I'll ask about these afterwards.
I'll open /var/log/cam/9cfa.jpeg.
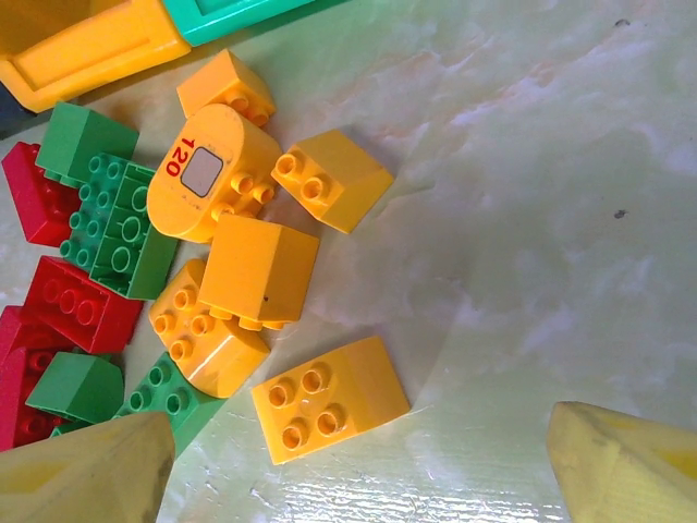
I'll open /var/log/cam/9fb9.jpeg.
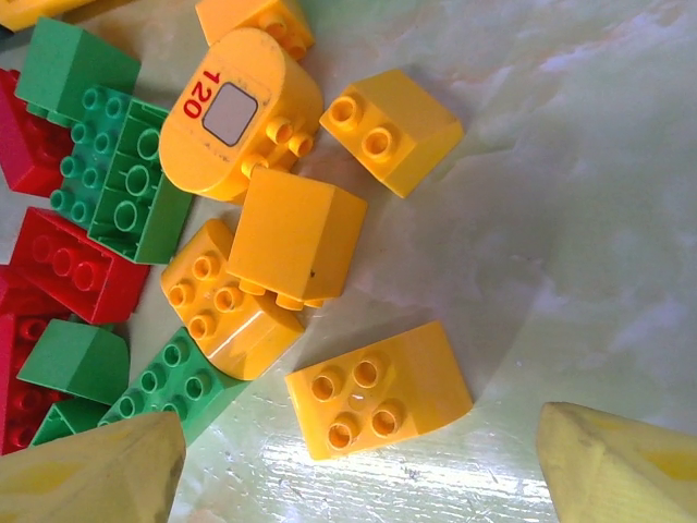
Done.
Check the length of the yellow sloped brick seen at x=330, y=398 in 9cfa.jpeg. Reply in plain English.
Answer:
Looks like 0.060 meters.
